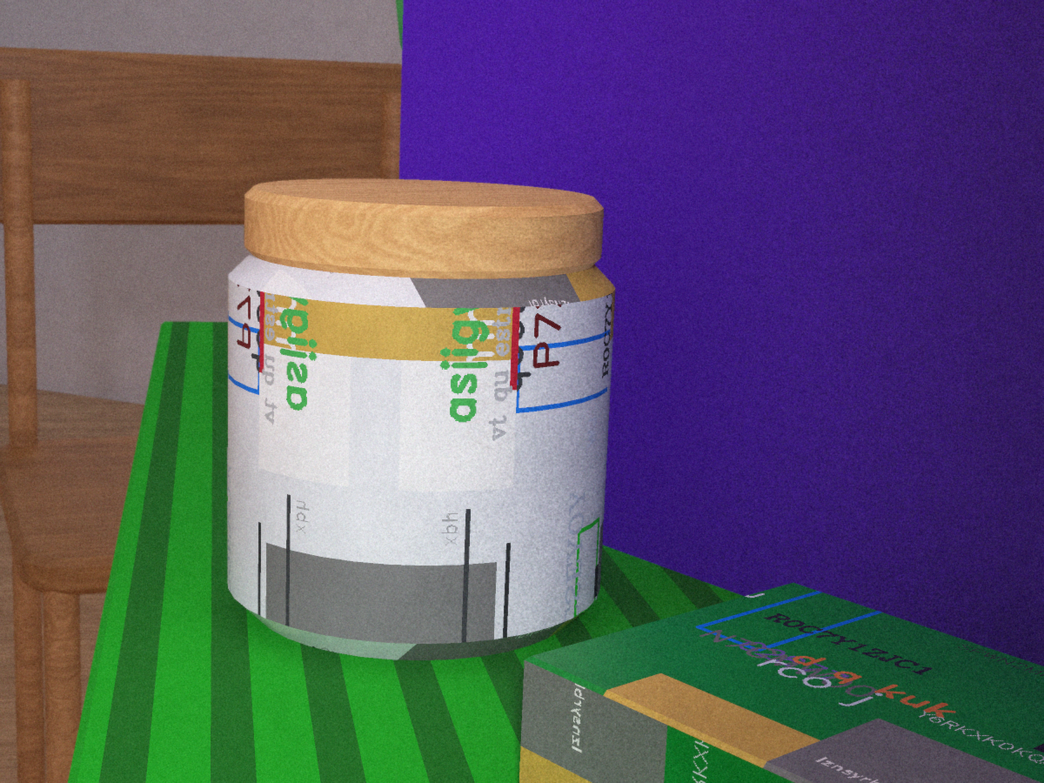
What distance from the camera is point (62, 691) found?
124.5cm

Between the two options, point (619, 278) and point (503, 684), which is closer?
point (503, 684)

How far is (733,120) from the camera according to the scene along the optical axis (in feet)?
1.235

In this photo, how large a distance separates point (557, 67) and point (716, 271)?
78mm

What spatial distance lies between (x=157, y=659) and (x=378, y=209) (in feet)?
0.348

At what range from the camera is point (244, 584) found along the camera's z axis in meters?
0.348

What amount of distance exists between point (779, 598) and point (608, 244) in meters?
0.139

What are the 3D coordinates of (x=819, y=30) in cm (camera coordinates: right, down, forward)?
(6.7, -8.1, 35.4)

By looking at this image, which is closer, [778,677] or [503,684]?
[778,677]

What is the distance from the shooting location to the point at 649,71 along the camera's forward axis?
396 mm

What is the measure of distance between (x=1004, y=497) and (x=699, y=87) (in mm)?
125

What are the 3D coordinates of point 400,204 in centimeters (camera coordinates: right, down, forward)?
(-2.5, -3.8, 31.8)

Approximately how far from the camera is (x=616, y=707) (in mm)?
251

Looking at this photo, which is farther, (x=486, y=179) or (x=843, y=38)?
(x=486, y=179)

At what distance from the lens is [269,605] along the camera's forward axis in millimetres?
341

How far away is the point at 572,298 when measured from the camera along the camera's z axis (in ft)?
1.091

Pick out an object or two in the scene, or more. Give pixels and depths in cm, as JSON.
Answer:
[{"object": "jar", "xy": [418, 414], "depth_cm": 32.1}]

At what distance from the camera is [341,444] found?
32.4 cm
